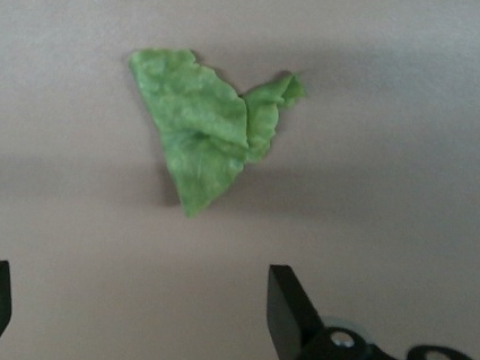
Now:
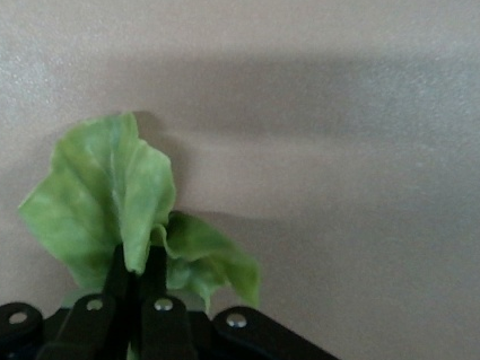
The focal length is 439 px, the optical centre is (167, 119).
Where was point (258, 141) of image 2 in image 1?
[275, 52]
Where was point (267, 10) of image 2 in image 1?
out of view
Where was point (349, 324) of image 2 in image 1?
[324, 154]
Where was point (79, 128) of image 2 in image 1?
[180, 44]
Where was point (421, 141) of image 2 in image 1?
[365, 52]
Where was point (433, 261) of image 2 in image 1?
[371, 119]
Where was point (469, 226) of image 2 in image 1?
[391, 100]
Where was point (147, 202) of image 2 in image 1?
[218, 82]
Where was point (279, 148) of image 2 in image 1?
[287, 56]
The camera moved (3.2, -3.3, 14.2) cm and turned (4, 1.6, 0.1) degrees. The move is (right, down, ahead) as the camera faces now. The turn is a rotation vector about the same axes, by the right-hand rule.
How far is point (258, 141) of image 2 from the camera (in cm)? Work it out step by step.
Match in image 1: (275, 52)
Lens distortion: small
With the camera's turn undone = (275, 52) rotated by (-4, -1.6, -0.1) degrees = (261, 83)
Parallax in y = 83 - 141 = -58 px
Pixels from centre = 83 - 119 = -36 px
Depth = (focal length × move down - pixels from centre × move ahead) / parallax = (439 × (-3.3) - (-36) × 14.2) / (-58) = (-1448.7 - (-511.2)) / (-58) = -937.5 / (-58) = 16.2 cm
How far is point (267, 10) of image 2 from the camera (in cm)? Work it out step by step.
Match in image 1: out of view, so can't triangulate
Depth ≈ 15.9 cm
